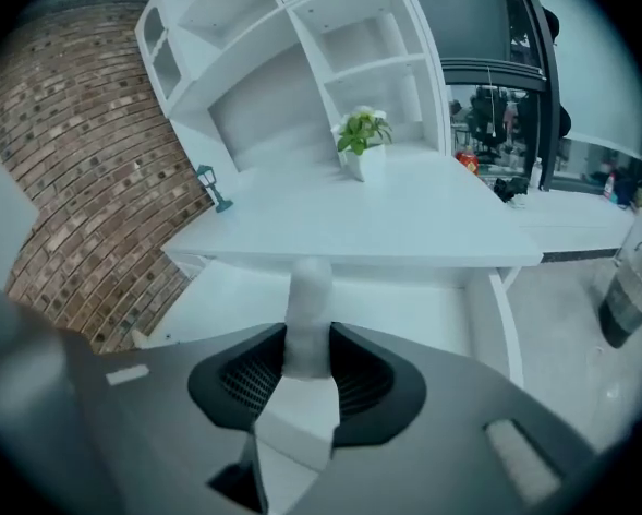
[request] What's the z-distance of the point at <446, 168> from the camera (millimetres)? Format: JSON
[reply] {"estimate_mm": 272}
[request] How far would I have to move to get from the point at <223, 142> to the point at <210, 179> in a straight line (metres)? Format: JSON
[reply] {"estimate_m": 0.539}
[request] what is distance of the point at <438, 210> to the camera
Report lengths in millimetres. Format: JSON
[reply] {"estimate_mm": 196}
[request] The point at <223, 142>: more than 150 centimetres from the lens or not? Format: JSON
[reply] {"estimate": false}
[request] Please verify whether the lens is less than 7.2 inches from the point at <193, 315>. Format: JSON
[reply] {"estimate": false}
